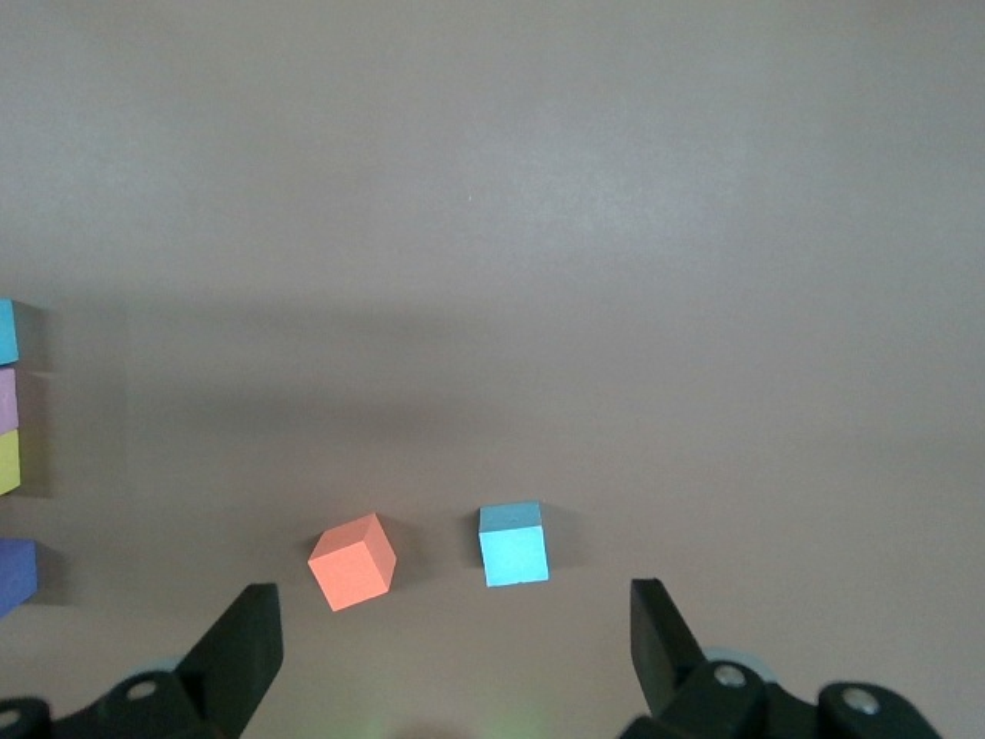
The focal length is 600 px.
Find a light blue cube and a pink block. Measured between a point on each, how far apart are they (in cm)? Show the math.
Light blue cube: pixel (511, 527), depth: about 57.8 cm
Pink block: pixel (354, 561), depth: about 56.9 cm
Offset across the image: about 15.4 cm
Depth offset = 57.8 - 56.9 = 0.9 cm
Straight-line distance = sqrt(offset across the image^2 + depth offset^2) = sqrt(15.4^2 + 0.9^2) = 15.4 cm
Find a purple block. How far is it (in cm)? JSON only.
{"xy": [25, 573], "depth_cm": 61.7}
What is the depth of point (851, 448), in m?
0.612
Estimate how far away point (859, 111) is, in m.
0.541
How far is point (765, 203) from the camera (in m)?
0.559
